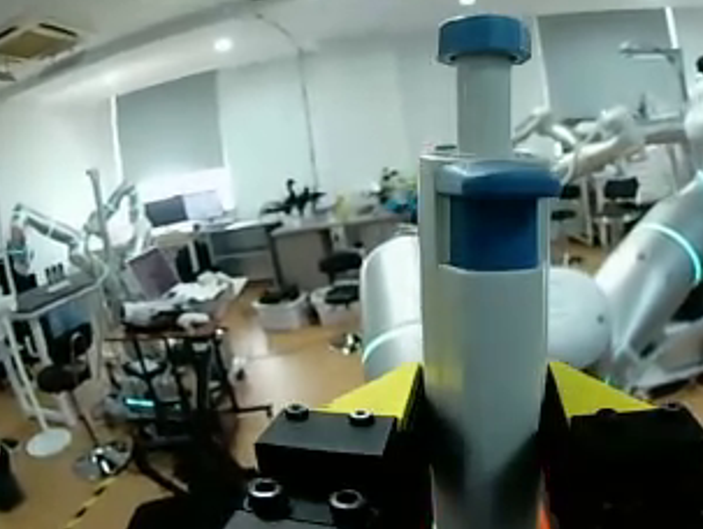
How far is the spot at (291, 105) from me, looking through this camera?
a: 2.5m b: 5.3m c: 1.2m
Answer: b
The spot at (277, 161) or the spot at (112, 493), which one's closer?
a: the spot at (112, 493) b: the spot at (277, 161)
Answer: a
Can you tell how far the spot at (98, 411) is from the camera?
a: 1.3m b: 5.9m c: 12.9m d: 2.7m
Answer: d
